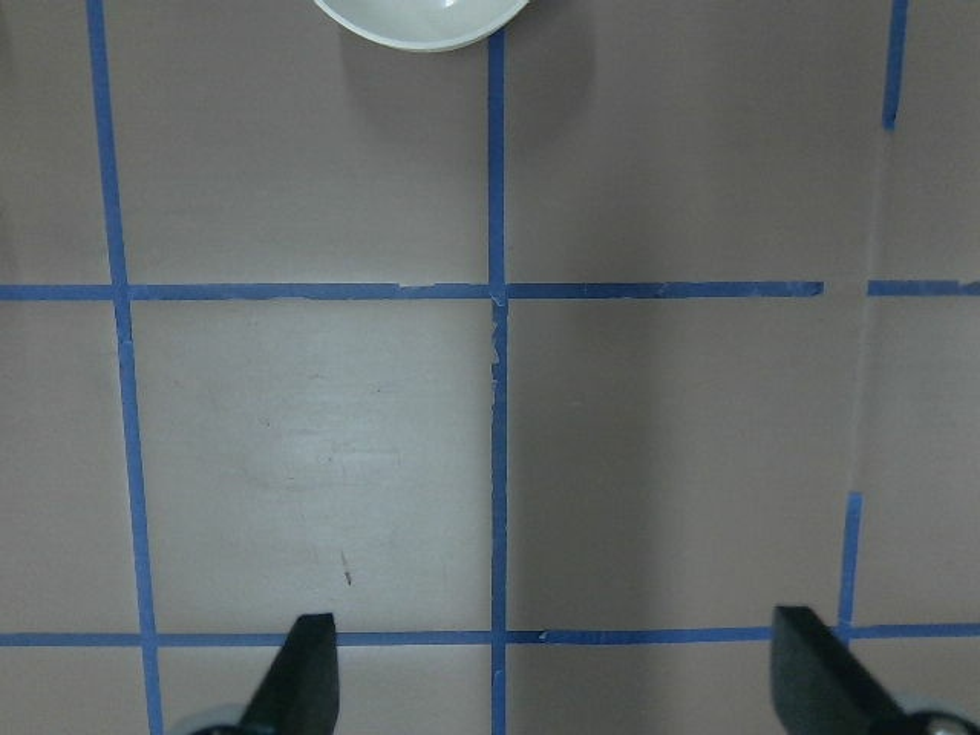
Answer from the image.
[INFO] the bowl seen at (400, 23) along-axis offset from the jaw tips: 0.285 m
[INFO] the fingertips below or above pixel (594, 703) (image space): above
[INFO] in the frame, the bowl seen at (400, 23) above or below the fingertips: above
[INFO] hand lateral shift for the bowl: 0.070 m left
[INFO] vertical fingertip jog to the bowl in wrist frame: 0.231 m up
